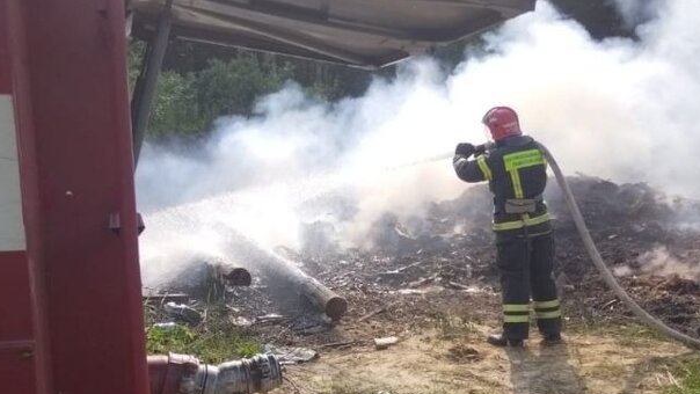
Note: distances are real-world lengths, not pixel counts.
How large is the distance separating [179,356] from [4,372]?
0.84m

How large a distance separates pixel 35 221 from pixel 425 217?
998 cm

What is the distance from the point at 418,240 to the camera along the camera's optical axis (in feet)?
37.7

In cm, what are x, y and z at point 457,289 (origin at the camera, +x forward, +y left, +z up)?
(985, -119, -102)

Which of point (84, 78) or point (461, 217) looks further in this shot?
point (461, 217)

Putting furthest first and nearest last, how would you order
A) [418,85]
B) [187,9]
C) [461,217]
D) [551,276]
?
[418,85] > [461,217] > [551,276] > [187,9]

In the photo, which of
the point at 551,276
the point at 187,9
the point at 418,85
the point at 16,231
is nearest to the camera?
the point at 16,231

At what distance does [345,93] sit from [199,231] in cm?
1078

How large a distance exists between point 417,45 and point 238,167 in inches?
483

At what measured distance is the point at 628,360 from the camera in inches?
275

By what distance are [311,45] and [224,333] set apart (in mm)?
4137

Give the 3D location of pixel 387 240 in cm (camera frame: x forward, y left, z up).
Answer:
(1149, -49, -56)

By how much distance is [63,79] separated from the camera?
2.41 metres

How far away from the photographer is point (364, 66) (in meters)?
4.67

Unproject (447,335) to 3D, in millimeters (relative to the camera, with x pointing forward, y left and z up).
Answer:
(7949, -880, -1243)

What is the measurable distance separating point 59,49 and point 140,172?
14.6 m

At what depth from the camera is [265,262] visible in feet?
31.6

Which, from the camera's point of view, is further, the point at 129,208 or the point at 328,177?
the point at 328,177

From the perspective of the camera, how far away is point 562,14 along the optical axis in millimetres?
20409

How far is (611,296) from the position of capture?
909 centimetres

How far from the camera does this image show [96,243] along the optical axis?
2.40 m

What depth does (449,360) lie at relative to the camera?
282 inches

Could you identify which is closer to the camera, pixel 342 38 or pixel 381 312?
pixel 342 38
